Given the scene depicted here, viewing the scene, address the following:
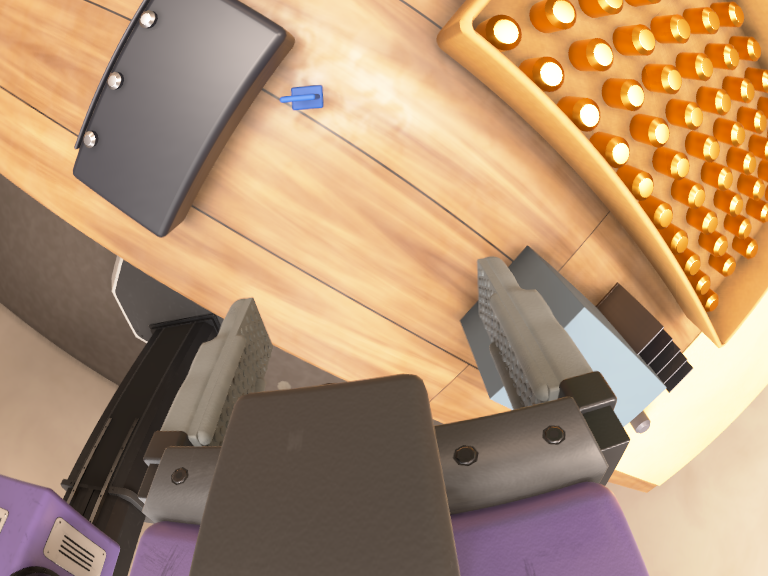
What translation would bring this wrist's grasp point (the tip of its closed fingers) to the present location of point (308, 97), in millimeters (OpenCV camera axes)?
(-51, -152, 95)

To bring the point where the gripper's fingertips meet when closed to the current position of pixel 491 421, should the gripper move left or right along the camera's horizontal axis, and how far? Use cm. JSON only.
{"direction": "right", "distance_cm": 2.8}

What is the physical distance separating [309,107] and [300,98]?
2.18 inches

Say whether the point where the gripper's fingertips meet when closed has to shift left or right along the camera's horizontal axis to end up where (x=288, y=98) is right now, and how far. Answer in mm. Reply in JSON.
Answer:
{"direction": "left", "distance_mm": 66}

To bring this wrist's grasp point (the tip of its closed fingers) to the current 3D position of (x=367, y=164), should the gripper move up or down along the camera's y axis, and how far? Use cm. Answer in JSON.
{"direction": "up", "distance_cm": 12.5}

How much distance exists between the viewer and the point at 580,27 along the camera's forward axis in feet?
0.85

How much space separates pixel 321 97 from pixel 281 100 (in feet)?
0.20

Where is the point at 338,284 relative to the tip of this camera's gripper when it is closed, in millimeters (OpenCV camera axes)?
(-43, -11, 244)

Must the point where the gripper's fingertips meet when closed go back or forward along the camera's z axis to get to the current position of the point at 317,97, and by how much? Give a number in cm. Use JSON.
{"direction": "forward", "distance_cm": 11.0}

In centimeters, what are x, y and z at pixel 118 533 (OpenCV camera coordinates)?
(-46.1, 42.6, 42.9)

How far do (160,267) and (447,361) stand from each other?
1.218 ft

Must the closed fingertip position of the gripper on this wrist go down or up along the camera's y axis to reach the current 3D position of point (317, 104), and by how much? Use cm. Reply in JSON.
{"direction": "up", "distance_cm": 17.3}

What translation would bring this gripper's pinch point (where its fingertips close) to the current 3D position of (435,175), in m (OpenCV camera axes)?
(0.057, -0.117, 0.191)

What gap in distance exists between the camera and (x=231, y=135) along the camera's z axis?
315 mm

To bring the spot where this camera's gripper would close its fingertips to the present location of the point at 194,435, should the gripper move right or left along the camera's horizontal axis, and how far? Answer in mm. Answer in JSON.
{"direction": "left", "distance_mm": 46}

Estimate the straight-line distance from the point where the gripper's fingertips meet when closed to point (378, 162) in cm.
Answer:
22.2

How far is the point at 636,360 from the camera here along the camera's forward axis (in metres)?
0.32

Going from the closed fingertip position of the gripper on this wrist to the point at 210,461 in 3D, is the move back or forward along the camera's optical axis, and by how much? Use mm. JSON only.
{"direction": "back", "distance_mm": 89}

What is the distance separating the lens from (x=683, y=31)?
0.22 meters

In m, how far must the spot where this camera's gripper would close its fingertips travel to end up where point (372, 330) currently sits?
0.28
